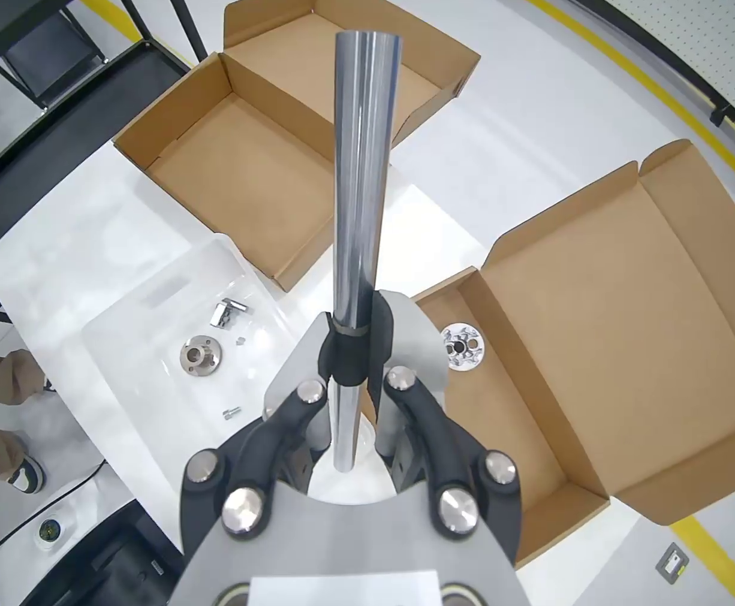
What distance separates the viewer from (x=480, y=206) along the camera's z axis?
1.103 meters

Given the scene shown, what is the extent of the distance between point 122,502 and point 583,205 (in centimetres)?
98.0

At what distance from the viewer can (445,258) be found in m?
0.434

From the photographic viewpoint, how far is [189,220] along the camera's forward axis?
42.7 cm

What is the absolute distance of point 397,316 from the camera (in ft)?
0.335

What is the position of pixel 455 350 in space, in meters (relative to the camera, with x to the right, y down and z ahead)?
(0.104, 0.062, 0.356)

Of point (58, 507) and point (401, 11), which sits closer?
point (401, 11)

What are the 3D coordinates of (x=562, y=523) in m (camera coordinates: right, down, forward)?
(0.224, 0.256, 0.322)

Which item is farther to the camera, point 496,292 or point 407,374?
point 496,292

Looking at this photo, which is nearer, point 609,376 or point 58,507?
point 609,376

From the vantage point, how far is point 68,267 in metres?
0.403

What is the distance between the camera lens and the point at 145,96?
67.2 cm

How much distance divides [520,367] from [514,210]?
927mm

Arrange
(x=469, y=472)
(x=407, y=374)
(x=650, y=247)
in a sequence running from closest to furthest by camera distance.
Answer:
(x=469, y=472) < (x=407, y=374) < (x=650, y=247)

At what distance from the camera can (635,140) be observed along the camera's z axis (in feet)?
3.897

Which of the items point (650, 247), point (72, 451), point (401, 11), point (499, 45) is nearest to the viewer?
point (650, 247)

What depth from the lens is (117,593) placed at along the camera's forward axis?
546 millimetres

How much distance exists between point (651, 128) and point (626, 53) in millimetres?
453

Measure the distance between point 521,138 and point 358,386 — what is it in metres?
1.417

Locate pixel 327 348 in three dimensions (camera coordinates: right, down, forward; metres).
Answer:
(-0.016, 0.018, 0.106)

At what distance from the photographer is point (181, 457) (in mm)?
355

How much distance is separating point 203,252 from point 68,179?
358 millimetres

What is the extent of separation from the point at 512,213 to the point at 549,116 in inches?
21.02
